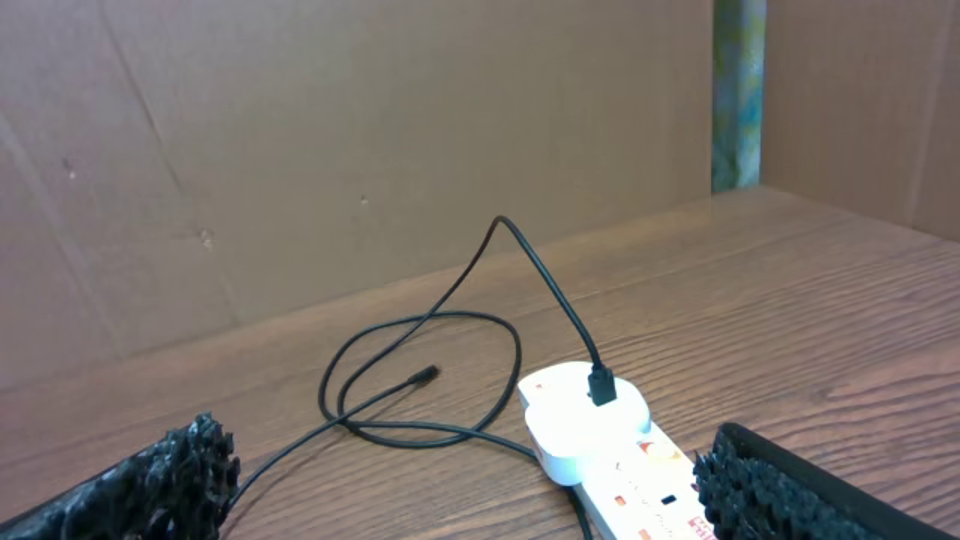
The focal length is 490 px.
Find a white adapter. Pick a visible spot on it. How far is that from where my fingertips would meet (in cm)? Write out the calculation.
Where the fingertips would meet: at (475, 446), depth: about 9.5 cm
White adapter: at (608, 455), depth: about 26.9 cm
Forward = object depth - fingertip depth = 26.9 - 9.5 = 17.4 cm
Right of the fingertips: about 7.3 cm
Down from the fingertips: about 6.9 cm
Total distance = sqrt(forward^2 + right^2 + down^2) = sqrt(17.4^2 + 7.3^2 + 6.9^2) = 20.1 cm
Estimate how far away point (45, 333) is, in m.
0.572
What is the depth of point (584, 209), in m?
0.650
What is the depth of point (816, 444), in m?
0.291
